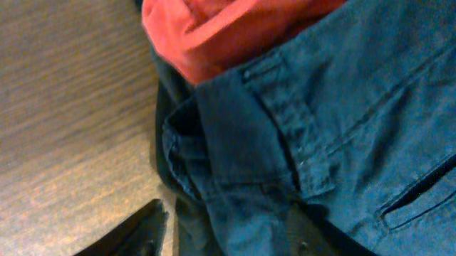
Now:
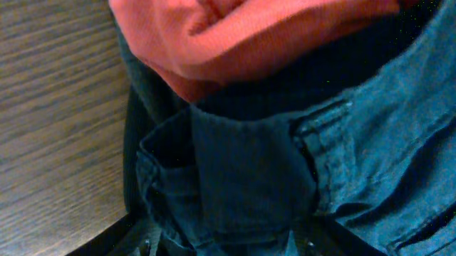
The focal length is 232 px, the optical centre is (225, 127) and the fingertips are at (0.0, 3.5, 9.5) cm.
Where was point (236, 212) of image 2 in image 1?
[232, 163]
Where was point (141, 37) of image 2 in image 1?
[162, 41]
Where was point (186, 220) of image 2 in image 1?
[198, 177]
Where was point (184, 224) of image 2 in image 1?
[197, 181]
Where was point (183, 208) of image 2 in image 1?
[196, 167]
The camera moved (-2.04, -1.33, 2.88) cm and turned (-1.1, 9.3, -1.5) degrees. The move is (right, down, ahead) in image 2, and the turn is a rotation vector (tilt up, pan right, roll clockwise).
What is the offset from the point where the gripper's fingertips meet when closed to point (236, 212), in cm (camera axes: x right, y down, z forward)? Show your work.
Same point in image 1: (232, 163)
Lens distortion: small
With the camera's turn undone = (232, 163) rotated by (1.1, -9.3, 1.5) degrees = (193, 158)
Disparity in y = 158 - 212 = -54 px
Pixels from centre = 158 - 127 = 31 px
Depth = (focal length * move down - pixels from centre * move ahead) / disparity = (232 * (-1.33) - 31 * 2.88) / (-54) = (-308.56 - 89.28) / (-54) = -397.84 / (-54) = 7.4 cm
Right of the camera = (x - centre x) * depth / focal length = (236 - 225) * 7.4 / 232 = 0.4 cm
Down from the camera = (y - centre y) * depth / focal length = (212 - 127) * 7.4 / 232 = 2.7 cm
From the fingertips = (right, down, depth) - fingertips = (0.4, 2.7, 7.4) - (0.0, 3.5, 9.5) = (0.4, -0.8, -2.1) cm
Between the fingers? maybe
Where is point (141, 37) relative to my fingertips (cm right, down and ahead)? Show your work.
Same point in image 1: (162, 41)
Lens distortion: small
With the camera's turn undone = (162, 41) rotated by (1.1, -9.3, 1.5) degrees = (121, 28)
Disparity in x = 121 - 141 = -20 px
Pixels from centre = 121 - 225 = -104 px
Depth = (focal length * move right - pixels from centre * move ahead) / disparity = (232 * (-2.04) - (-104) * 2.88) / (-20) = (-473.28 - (-299.52)) / (-20) = -173.76 / (-20) = 8.7 cm
Right of the camera = (x - centre x) * depth / focal length = (141 - 225) * 8.7 / 232 = -3.1 cm
Down from the camera = (y - centre y) * depth / focal length = (37 - 127) * 8.7 / 232 = -3.4 cm
From the fingertips = (right, down, depth) - fingertips = (-3.1, -3.4, 8.7) - (0.0, 3.5, 9.5) = (-3.1, -6.9, -0.8) cm
Between the fingers? no
